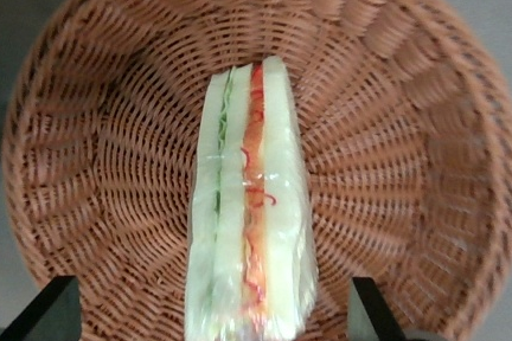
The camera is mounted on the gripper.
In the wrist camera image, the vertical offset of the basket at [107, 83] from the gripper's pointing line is 6.4cm up.
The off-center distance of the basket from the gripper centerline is 7.9cm left.
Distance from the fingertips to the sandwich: 5.0cm.
